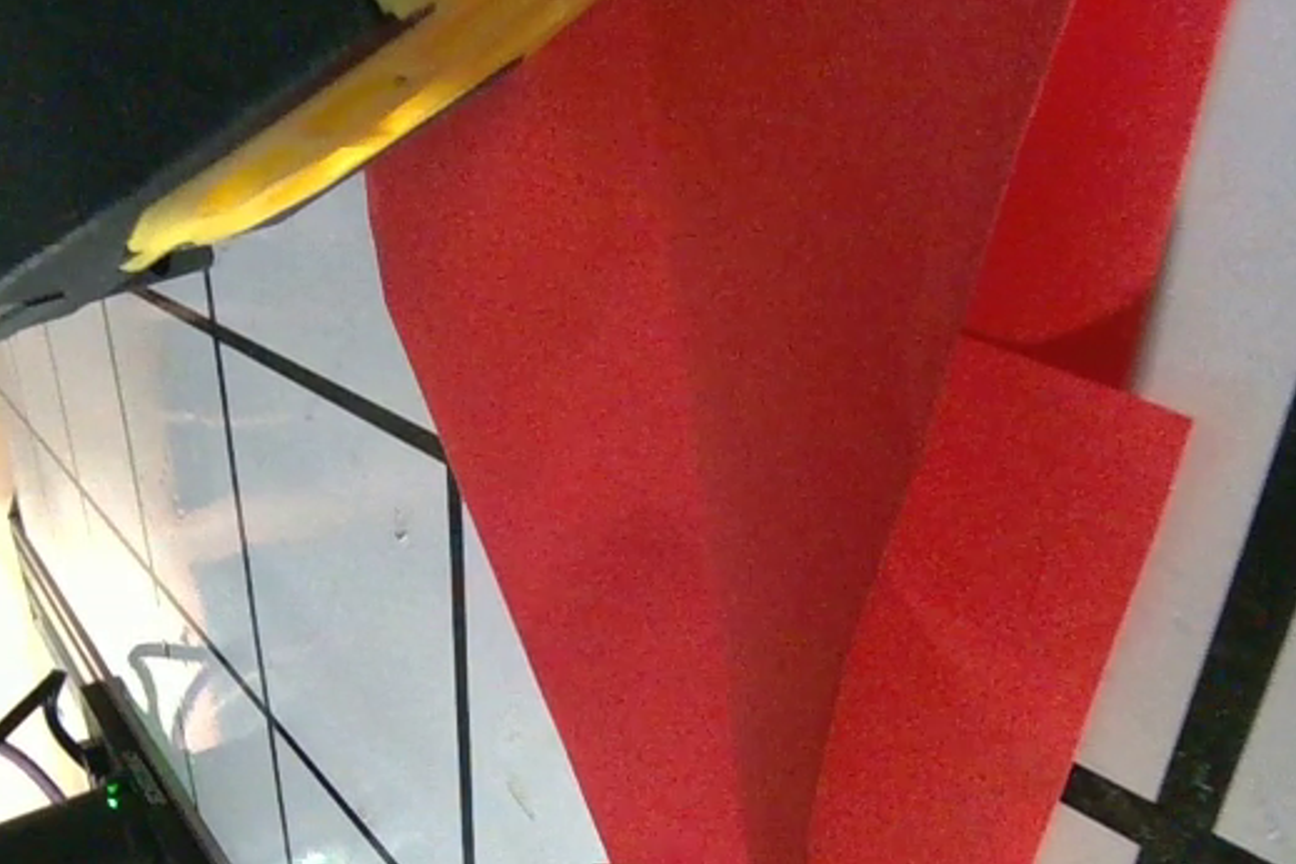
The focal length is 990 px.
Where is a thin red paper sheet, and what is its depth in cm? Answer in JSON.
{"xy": [1035, 498], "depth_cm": 7.1}
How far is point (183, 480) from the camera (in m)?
0.27
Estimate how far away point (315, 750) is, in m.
0.23
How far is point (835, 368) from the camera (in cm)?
8.2
